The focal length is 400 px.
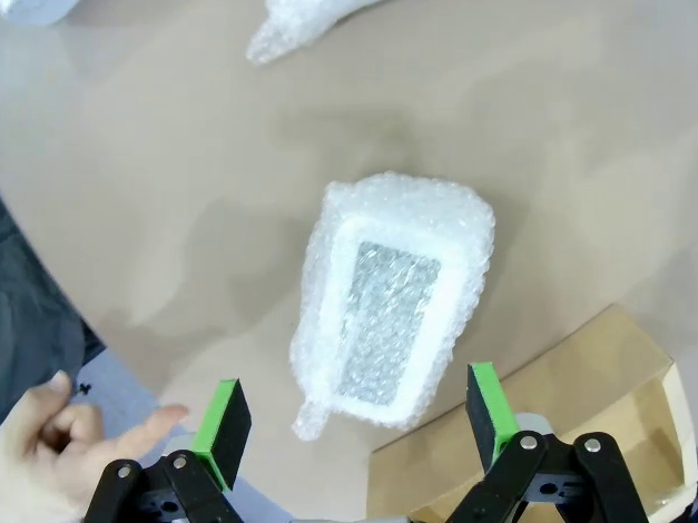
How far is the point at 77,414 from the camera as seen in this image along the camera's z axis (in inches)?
7.63

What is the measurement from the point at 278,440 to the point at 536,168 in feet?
0.979

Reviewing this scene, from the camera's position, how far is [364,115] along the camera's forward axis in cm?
23.6

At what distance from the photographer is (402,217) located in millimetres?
187

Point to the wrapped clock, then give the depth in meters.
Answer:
(393,302), 0.203 meters

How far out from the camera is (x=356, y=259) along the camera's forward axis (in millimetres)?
197

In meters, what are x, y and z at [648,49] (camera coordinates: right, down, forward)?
(0.207, -0.149, 0.197)

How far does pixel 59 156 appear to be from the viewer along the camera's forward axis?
0.259m

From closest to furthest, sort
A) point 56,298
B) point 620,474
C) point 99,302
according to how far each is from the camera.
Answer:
point 620,474
point 99,302
point 56,298

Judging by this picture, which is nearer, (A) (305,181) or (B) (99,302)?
(A) (305,181)

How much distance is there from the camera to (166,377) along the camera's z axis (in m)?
0.318

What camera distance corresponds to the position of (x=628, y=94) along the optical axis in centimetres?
21.1

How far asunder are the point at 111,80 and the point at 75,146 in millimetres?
61

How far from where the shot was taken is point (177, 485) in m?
0.084

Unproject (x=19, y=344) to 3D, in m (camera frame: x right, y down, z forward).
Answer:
(-0.357, 0.088, 0.327)

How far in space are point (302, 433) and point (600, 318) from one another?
0.230 meters

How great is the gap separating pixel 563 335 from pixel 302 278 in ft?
0.656
